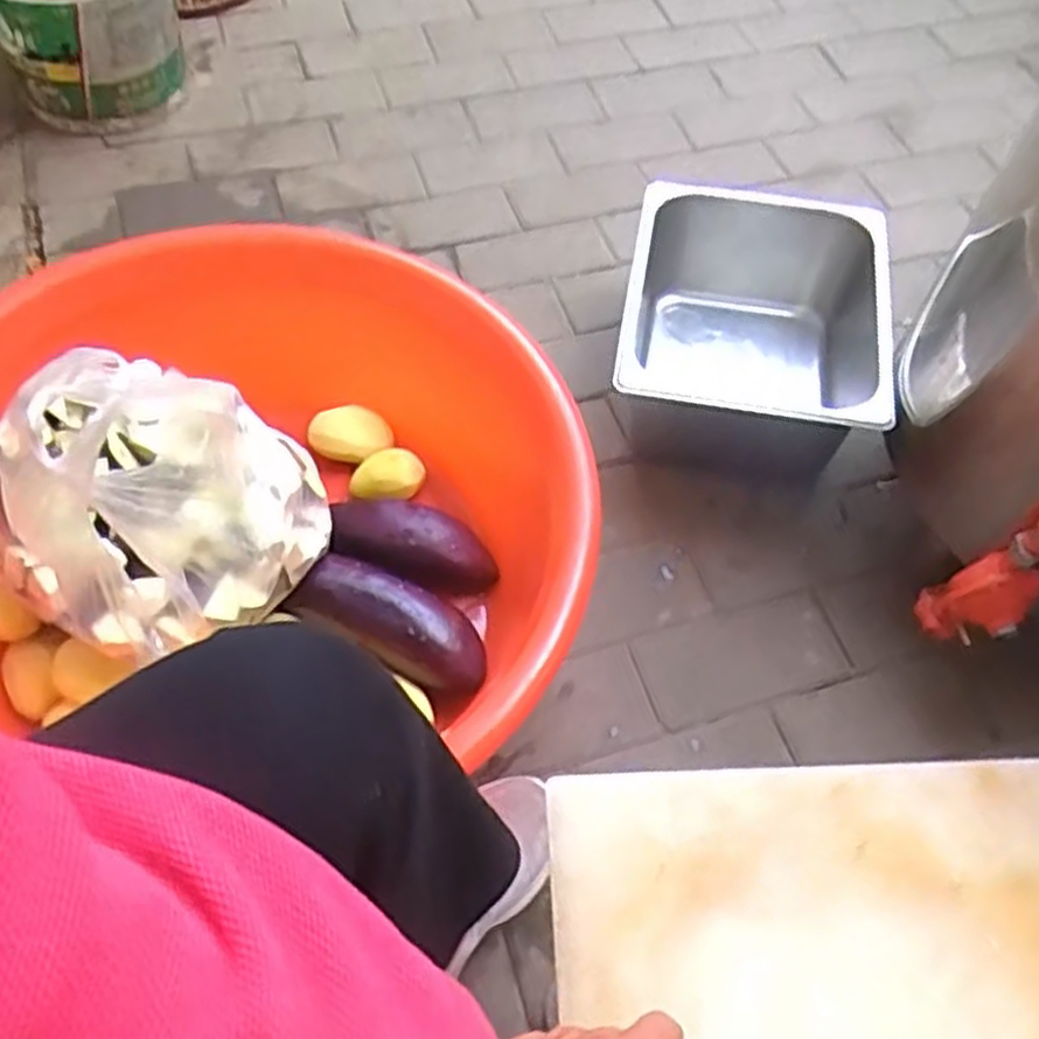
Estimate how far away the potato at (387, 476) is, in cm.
94.8
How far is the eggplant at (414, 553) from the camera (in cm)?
89.7
